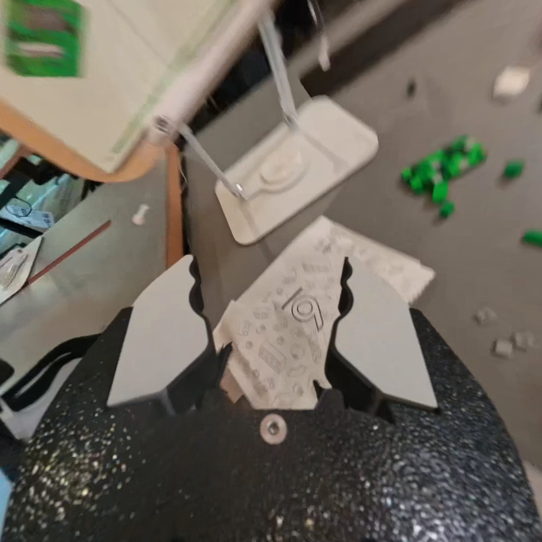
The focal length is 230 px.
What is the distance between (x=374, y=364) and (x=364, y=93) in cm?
39.1

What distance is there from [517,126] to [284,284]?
271 millimetres

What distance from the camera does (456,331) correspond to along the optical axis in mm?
184

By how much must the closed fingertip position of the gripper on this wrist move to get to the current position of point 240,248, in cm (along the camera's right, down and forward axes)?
(-4.4, -2.3, 18.3)

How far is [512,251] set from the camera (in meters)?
0.186

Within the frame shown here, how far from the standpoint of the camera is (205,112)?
2.074 meters

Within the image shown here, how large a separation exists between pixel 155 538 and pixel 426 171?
306mm

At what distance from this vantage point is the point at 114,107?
0.574 ft

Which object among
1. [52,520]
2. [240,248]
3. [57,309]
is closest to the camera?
[52,520]

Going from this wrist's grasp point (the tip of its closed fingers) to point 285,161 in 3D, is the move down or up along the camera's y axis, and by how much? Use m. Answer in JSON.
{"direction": "up", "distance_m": 0.150}

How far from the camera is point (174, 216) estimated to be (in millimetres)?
373

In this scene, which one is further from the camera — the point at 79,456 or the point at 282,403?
the point at 282,403

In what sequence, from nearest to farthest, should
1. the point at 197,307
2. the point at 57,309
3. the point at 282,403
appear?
the point at 197,307 < the point at 282,403 < the point at 57,309

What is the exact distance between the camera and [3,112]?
0.504ft

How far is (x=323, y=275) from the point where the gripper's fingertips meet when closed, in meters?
0.123

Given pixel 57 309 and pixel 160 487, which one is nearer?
pixel 160 487

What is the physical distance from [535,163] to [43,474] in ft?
1.134

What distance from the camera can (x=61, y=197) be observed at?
116.06 inches

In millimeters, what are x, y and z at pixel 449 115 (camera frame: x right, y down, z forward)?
(198, -172, 252)

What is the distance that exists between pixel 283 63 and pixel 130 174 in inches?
9.02

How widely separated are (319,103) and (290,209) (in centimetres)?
19.0

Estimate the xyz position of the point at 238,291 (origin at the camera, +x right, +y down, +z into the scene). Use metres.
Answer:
(-0.043, 0.027, 0.299)

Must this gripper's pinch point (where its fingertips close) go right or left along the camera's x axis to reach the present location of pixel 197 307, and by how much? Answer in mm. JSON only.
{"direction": "left", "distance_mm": 34}

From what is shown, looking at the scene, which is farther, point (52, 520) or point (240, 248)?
point (240, 248)

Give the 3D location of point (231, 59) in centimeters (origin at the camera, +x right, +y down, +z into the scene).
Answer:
(-3.5, -18.8, 20.2)

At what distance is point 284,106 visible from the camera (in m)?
0.328

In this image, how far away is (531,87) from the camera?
0.223 meters
